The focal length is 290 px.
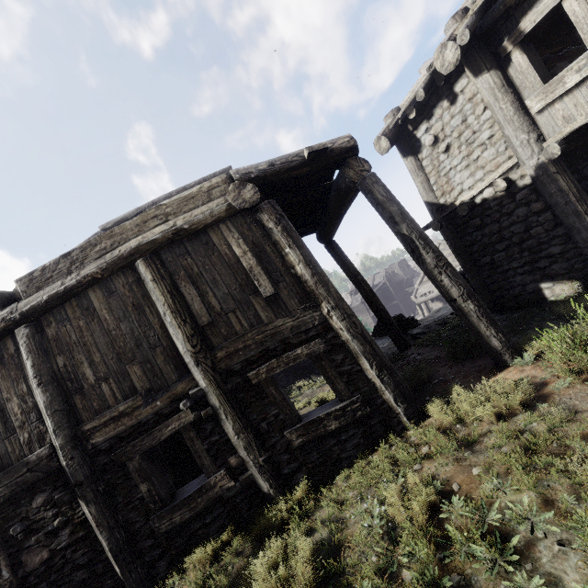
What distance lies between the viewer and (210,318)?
509cm

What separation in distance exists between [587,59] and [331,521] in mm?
8264

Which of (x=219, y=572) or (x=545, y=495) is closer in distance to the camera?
(x=545, y=495)

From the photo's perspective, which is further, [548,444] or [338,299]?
[338,299]

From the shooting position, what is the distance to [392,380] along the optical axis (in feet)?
16.2

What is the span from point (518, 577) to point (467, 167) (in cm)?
789

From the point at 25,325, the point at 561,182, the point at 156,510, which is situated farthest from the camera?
the point at 561,182

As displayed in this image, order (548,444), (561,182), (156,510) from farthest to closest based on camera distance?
(561,182) > (156,510) > (548,444)

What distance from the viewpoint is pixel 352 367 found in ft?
16.5

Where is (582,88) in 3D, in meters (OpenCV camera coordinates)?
(5.14, -3.65, 5.23)

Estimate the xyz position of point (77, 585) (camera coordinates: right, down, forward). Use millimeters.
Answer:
(-3309, 4461, 4496)

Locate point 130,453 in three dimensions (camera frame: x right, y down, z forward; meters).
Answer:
(-2.62, 2.56, 4.72)

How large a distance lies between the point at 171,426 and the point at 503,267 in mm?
8373

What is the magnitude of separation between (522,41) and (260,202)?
6003mm

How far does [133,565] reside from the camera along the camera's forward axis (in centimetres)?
445

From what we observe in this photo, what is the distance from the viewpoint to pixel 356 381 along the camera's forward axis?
500 centimetres

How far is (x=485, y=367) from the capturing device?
18.0ft

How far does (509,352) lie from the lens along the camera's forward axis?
501cm

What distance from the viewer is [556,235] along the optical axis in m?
6.29

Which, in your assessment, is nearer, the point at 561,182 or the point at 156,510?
the point at 156,510

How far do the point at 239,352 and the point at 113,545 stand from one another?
3.41 m

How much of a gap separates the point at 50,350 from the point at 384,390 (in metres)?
5.75

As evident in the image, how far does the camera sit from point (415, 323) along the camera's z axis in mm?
11703
